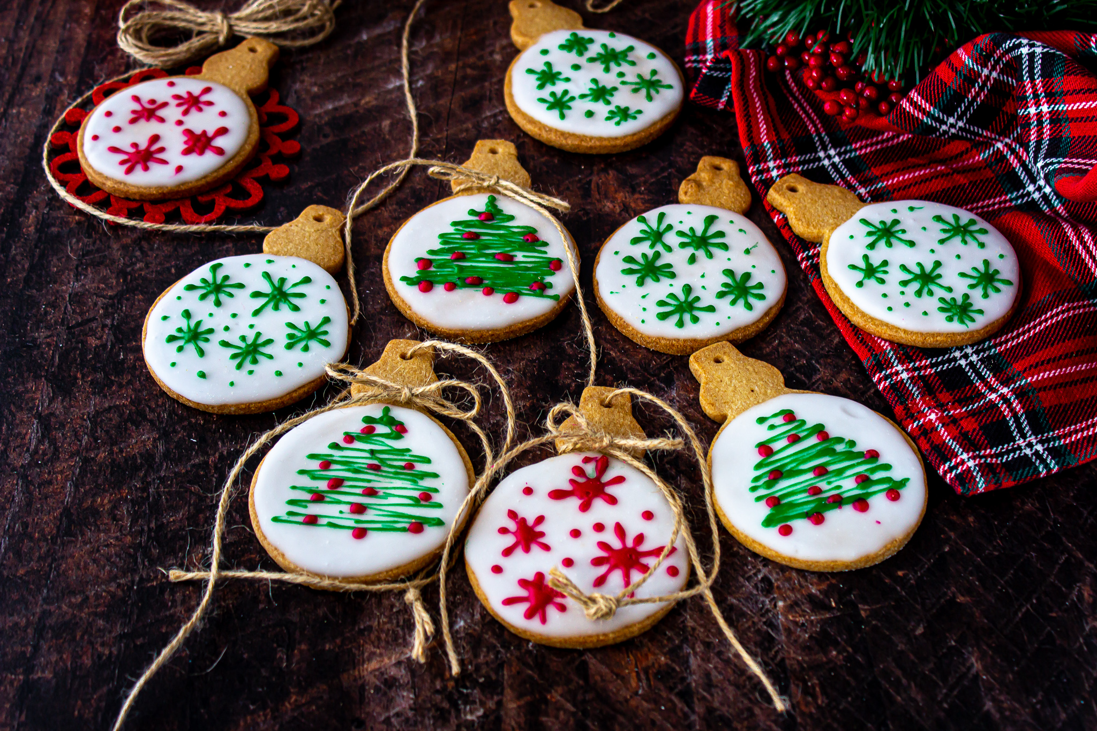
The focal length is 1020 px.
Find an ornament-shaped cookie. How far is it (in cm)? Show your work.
Location: (575, 540)
Edge pixels: (518, 632), (643, 433)
Apparent size = sqrt((643 - 518)**2 + (632 - 433)**2) = 235 px
True size ~ 6.9 cm
Distance from the camera = focal length * true size / apparent size = 1020 * 6.9 / 235 = 29.9 cm
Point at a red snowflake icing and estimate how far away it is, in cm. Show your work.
Location: (624, 557)
Edge pixels: (590, 564), (676, 548)
Apparent size = sqrt((676 - 590)**2 + (564 - 548)**2) = 87 px
True size ~ 2.5 cm
Distance from the camera = focal length * true size / apparent size = 1020 * 2.5 / 87 = 29.3 cm
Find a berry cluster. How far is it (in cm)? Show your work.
Location: (836, 75)
Edge pixels: (780, 43), (893, 106)
Apparent size = sqrt((893 - 780)**2 + (106 - 43)**2) = 129 px
True size ~ 4.9 cm
Distance from the camera = focal length * true size / apparent size = 1020 * 4.9 / 129 = 38.7 cm
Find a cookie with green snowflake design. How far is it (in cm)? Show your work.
Location: (906, 263)
Edge pixels: (770, 202), (1012, 311)
Apparent size = sqrt((1012 - 770)**2 + (311 - 202)**2) = 265 px
True size ~ 9.1 cm
Distance from the camera = focal length * true size / apparent size = 1020 * 9.1 / 265 = 35.0 cm
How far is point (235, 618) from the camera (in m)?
0.30
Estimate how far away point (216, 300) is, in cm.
34.4
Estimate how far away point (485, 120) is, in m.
0.41
